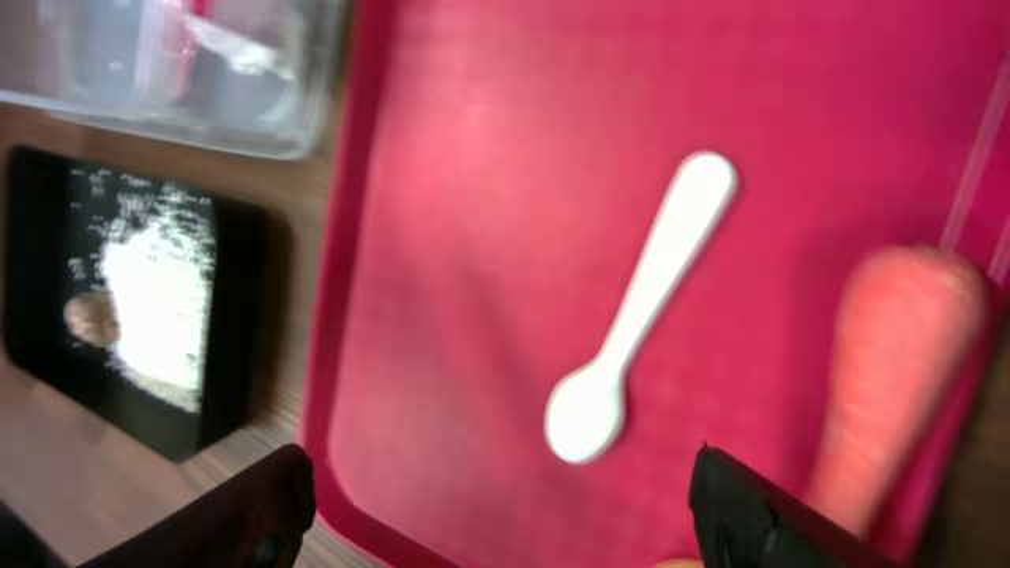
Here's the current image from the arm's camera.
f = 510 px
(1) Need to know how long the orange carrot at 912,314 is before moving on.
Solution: 104 millimeters
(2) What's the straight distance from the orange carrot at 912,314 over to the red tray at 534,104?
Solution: 177 millimeters
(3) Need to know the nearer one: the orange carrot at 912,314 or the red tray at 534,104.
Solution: the orange carrot
